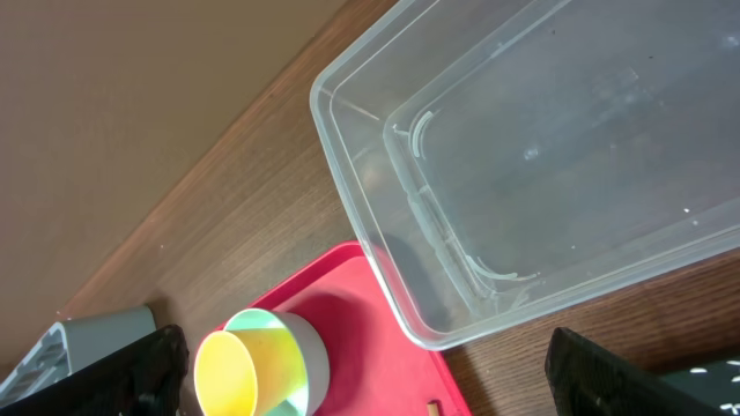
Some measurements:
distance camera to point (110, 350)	45.3 cm.
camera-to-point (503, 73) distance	28.0 cm.
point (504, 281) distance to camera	27.0 cm.
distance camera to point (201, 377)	30.9 cm.
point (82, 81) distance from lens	32.2 cm.
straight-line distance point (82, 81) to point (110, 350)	32.0 cm.
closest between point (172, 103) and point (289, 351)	Point (289, 351).
